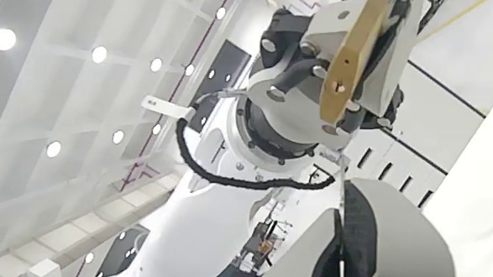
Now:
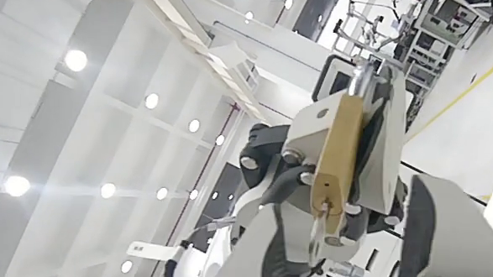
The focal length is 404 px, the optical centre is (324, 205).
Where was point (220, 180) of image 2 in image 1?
[218, 58]
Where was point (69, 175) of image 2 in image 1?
[58, 33]
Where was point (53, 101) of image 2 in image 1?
out of view
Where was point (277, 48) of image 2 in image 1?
out of view
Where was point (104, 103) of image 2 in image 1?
out of view
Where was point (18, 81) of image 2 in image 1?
out of view
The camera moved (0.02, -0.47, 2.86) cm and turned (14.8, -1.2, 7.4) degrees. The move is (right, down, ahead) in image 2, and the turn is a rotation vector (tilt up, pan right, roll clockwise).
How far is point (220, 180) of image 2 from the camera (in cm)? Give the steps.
Match in image 1: (218, 58)
Lens distortion: small
With the camera's turn undone = (218, 58) rotated by (-14.8, 1.2, -7.4) degrees = (222, 182)
Disparity in x = 222 - 220 = 2 px, too small to triangulate
Depth by eye: about 677.1 cm
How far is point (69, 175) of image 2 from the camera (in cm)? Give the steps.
Match in image 1: (58, 33)
Lens distortion: too large to triangulate
Depth by eye: about 433.5 cm
